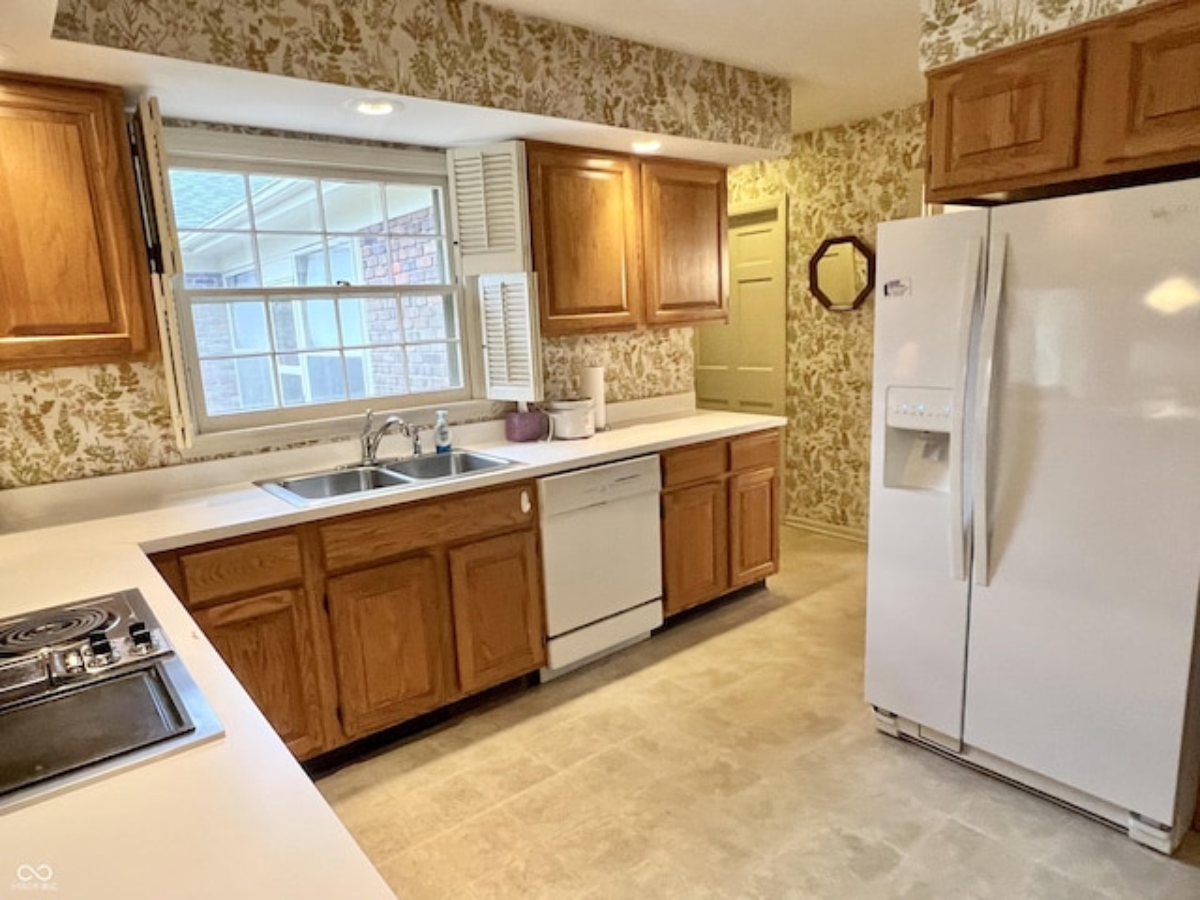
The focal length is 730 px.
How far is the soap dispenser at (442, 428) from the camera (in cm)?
300.6
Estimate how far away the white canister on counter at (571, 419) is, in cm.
323.4
